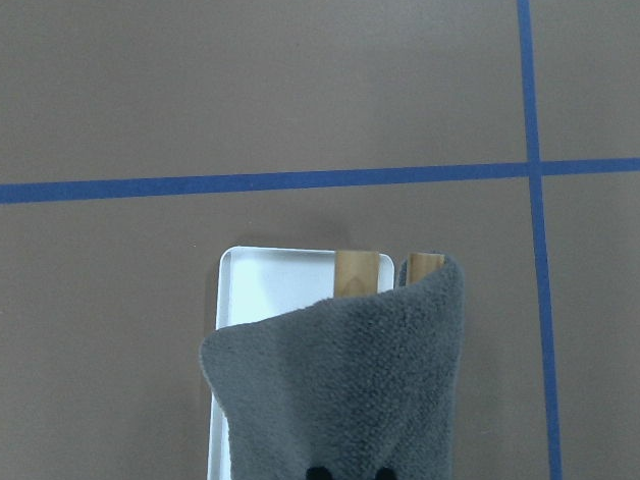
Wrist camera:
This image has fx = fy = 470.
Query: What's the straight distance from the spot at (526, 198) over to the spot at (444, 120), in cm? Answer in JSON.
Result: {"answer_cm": 8.1}
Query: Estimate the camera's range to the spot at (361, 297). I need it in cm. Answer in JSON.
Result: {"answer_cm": 14.4}
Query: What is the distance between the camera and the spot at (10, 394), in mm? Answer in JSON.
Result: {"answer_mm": 245}
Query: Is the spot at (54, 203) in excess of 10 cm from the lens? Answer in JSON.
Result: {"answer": true}
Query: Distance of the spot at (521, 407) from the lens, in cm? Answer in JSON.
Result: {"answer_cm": 32.8}
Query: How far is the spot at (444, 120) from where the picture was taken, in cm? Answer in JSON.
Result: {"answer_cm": 31.5}
